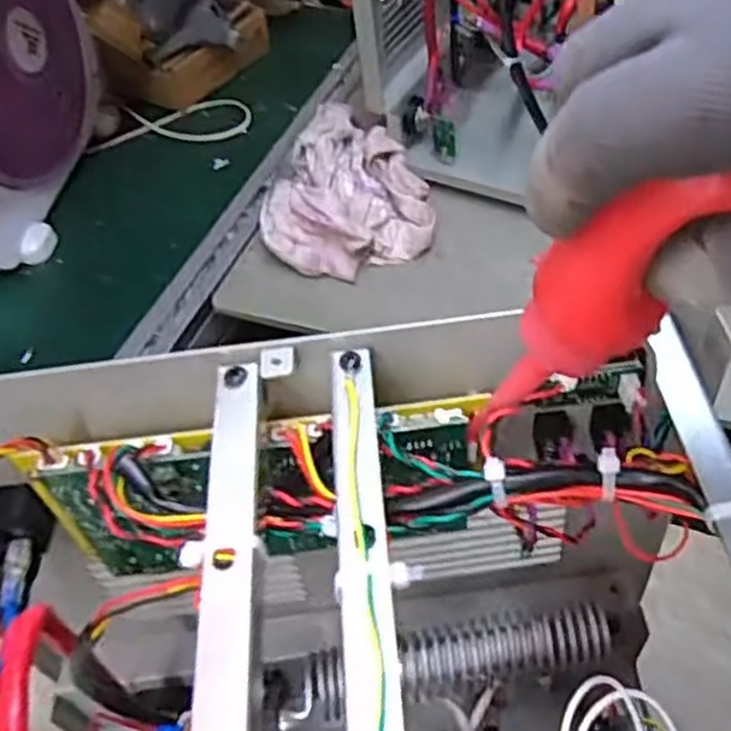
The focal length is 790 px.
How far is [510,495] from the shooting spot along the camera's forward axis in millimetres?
251

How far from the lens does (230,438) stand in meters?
0.265

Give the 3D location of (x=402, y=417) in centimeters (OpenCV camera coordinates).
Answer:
(1.4, 1.9, 29.5)

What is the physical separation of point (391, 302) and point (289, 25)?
0.548 metres

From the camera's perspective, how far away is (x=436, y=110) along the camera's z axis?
2.629 feet

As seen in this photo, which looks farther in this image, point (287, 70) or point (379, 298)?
point (287, 70)

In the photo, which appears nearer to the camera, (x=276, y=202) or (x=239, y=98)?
(x=276, y=202)

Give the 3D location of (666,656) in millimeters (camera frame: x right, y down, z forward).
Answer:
(193, 186, 500)

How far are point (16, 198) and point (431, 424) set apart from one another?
2.023 feet

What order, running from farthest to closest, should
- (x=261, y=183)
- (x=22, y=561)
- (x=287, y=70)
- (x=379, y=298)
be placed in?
(x=287, y=70) → (x=261, y=183) → (x=379, y=298) → (x=22, y=561)

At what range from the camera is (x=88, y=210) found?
861mm

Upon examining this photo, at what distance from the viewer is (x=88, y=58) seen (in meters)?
0.911

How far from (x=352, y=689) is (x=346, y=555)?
0.036 m

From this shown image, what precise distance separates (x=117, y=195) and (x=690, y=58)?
81.4cm

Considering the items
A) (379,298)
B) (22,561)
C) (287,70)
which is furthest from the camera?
(287,70)

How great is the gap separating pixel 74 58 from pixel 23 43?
125mm

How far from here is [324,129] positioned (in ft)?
2.436

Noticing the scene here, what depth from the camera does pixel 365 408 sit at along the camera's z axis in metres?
0.268

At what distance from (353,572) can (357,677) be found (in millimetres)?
28

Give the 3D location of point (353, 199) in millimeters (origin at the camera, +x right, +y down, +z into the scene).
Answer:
(-10, -156, 733)

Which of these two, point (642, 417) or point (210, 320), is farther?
point (210, 320)

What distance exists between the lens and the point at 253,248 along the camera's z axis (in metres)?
0.773

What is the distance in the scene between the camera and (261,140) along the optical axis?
91.3 cm
